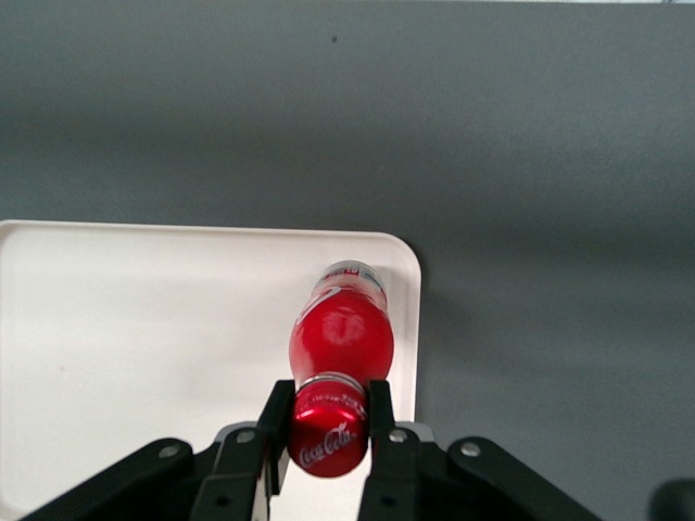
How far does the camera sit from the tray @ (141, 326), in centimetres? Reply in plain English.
Looks like 35.6 centimeters.
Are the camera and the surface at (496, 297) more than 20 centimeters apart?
yes
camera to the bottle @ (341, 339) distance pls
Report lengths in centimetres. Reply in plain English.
Around 17.4 centimeters.
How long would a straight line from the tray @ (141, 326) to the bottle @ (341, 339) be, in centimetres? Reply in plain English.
They're about 25.4 centimeters apart.
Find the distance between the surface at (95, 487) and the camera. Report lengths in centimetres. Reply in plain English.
I'd estimate 8.9 centimeters.
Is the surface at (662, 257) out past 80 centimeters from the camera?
no
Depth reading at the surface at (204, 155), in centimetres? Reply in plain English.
I'd estimate 34.9 centimeters.
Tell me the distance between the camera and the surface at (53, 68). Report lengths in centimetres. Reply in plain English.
Depth: 35.5 centimeters.
